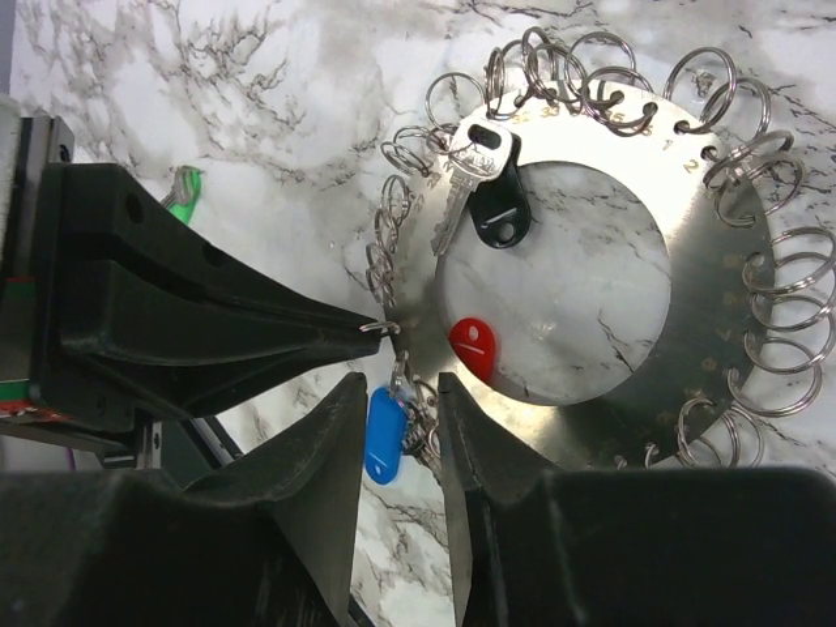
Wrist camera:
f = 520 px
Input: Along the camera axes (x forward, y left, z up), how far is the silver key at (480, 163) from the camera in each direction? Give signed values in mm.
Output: (193, -22, 57)
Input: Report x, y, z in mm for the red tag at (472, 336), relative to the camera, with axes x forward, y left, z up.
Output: (207, -20, -8)
